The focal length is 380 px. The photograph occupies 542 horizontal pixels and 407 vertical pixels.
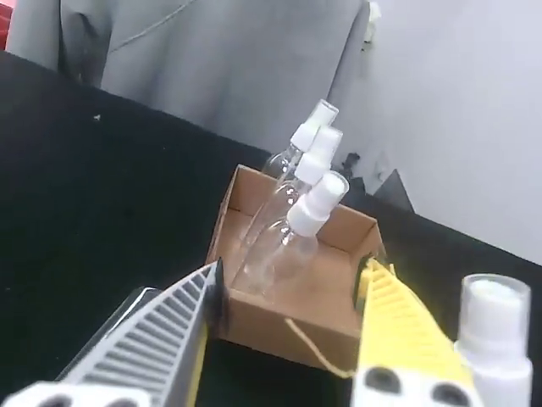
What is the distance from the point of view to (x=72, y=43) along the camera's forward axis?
64.9 centimetres

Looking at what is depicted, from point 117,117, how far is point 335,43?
0.406 meters

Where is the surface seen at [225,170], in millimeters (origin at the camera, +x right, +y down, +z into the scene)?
(-43, -35, 462)

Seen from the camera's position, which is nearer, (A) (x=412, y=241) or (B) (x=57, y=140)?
(B) (x=57, y=140)

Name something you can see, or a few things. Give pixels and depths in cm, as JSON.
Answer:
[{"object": "box", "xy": [284, 328], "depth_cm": 26.9}]

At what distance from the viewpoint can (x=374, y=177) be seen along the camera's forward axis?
5.151ft

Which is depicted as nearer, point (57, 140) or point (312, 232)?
point (312, 232)

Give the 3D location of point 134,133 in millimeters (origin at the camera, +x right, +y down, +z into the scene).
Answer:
(-147, -75, 444)

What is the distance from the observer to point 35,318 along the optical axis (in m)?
0.250

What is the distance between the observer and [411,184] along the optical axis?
4.379 feet

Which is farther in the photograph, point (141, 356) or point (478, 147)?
point (478, 147)

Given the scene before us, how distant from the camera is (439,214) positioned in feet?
3.784

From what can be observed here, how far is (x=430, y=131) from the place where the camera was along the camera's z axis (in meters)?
1.348

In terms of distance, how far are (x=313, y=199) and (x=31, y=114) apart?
0.326m

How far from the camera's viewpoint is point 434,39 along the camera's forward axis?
5.030ft

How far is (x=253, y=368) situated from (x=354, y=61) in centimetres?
59.8

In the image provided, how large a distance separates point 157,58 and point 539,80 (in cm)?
96.3

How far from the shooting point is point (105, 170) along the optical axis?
1.243 feet
